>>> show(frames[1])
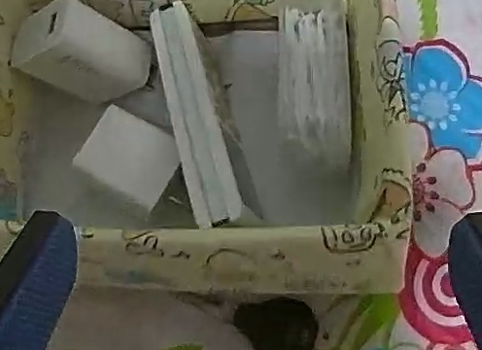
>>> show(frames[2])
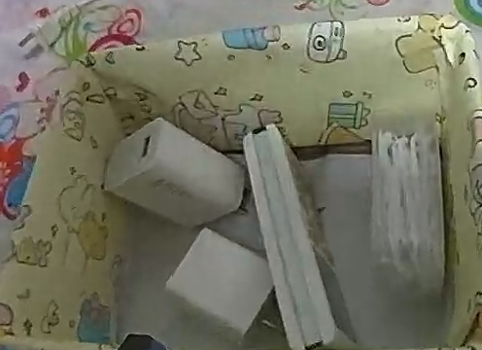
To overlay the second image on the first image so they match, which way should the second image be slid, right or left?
left
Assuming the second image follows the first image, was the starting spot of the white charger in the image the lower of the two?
no
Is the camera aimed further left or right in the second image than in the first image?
left
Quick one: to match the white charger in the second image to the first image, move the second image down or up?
up
